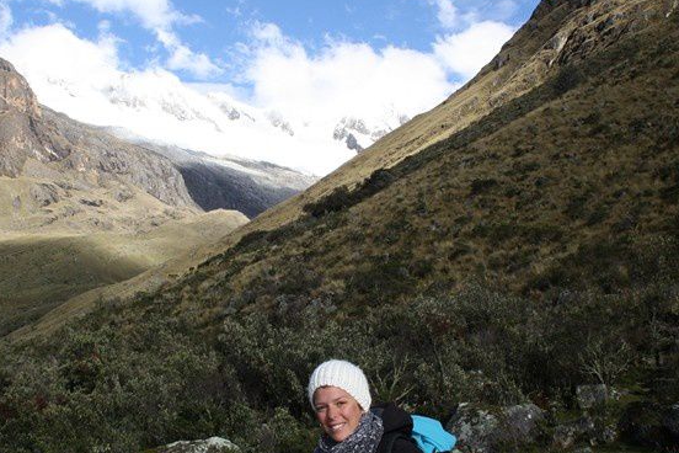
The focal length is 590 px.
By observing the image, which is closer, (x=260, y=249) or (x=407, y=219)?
(x=407, y=219)

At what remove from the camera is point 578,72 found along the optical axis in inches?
1991

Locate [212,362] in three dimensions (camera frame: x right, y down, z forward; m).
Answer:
(-3.53, 3.76, 15.95)

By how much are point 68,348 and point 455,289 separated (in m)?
16.3

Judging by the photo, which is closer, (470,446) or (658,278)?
(470,446)

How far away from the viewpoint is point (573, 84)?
49310 millimetres

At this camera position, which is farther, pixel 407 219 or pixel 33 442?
pixel 407 219

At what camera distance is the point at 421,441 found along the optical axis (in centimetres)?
390

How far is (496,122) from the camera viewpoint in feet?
170

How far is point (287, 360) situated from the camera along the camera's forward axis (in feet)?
50.6

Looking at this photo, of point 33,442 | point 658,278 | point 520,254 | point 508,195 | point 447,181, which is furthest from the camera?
point 447,181

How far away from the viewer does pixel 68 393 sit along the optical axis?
51.0 ft

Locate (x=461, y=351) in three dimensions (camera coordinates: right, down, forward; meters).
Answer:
(3.03, 3.13, 14.98)

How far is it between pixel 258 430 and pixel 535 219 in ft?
62.4

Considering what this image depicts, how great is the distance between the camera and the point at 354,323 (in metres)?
19.9

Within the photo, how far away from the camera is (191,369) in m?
15.8

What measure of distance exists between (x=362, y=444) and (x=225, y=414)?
10615mm

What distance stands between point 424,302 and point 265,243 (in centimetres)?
2959

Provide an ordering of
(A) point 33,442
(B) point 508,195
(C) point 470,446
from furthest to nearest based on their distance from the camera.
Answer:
(B) point 508,195 → (A) point 33,442 → (C) point 470,446

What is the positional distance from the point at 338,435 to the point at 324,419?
15cm

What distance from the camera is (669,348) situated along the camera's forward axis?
13.0 metres

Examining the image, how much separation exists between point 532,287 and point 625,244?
138 inches

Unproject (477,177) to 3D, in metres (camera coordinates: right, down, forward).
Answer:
(8.11, -2.85, 35.82)
